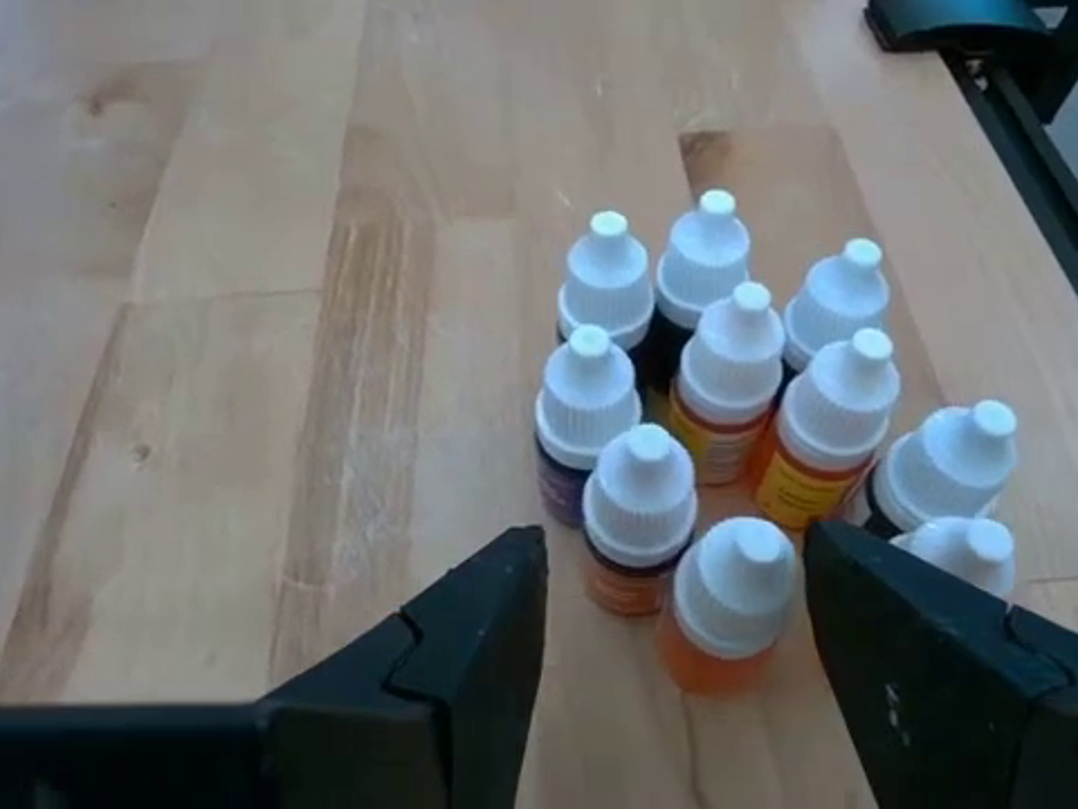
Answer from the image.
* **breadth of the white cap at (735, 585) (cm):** 1.6
